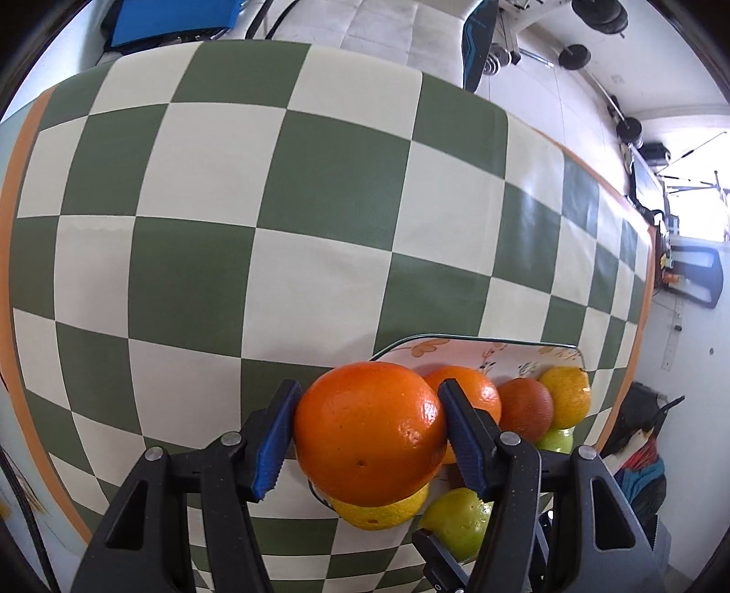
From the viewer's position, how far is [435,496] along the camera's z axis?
0.698ft

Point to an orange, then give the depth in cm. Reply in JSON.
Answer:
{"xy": [369, 433], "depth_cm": 8.4}

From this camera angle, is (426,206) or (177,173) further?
(426,206)

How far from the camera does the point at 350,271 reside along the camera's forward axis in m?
0.158

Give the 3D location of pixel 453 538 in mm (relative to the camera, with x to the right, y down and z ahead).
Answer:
(56, 148, 130)

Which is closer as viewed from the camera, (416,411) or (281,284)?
(416,411)

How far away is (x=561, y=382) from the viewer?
0.179 metres

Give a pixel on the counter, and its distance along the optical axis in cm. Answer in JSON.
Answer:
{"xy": [319, 192], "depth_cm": 14.4}

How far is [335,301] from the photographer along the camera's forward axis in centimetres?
15.9

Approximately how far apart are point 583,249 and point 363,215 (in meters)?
0.231

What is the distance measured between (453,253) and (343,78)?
0.136m

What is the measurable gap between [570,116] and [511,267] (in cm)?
185.2

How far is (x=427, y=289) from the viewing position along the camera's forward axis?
17.4 centimetres

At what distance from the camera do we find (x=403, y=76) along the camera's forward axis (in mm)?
139

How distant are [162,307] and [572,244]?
0.330 metres

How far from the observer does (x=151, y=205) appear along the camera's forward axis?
0.381 ft

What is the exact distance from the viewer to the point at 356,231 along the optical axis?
15.4 centimetres

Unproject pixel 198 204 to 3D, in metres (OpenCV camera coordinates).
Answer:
(-0.093, -0.058, 0.125)
